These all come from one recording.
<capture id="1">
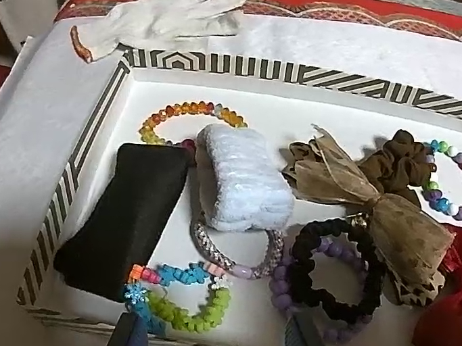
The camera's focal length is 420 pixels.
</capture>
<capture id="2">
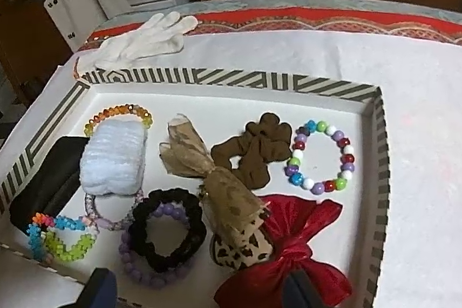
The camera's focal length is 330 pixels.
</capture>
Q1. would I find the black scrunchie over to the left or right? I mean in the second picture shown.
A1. left

